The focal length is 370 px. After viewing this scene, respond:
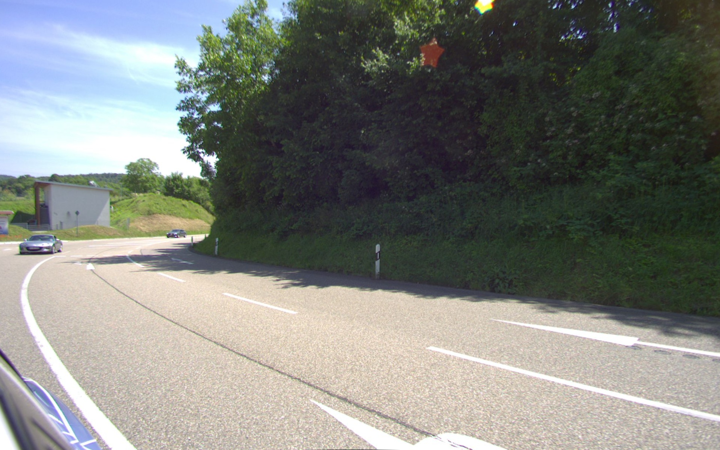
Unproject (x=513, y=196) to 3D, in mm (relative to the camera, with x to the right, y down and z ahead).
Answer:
(5213, -869, 12299)

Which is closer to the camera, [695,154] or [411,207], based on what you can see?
[695,154]

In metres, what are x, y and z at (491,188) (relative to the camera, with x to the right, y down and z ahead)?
(4.77, -1.21, 13.06)

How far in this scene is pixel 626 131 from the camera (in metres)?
10.0

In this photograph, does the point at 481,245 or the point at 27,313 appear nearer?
the point at 27,313

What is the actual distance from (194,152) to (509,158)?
19.1 m

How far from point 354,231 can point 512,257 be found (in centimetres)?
610

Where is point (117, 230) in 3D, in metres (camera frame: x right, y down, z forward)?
(-41.11, 1.20, 64.84)

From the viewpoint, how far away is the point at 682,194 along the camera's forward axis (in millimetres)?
8831

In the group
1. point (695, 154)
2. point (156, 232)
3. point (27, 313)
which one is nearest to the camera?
point (27, 313)

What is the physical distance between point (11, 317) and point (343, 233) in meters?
10.9

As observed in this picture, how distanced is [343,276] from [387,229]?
2.39 m

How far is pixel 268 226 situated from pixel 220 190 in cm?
932

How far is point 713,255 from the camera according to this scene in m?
7.48

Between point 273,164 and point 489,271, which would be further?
point 273,164

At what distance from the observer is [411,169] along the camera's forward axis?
45.3ft

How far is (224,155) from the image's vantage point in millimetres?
21716

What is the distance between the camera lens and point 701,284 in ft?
23.4

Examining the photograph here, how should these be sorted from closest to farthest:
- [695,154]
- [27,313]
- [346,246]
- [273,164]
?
[27,313] < [695,154] < [346,246] < [273,164]

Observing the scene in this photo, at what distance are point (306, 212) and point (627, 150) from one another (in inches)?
573

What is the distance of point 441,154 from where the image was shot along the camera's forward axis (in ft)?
53.0

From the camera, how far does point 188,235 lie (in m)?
77.7

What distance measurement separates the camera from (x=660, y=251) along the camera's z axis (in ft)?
26.5
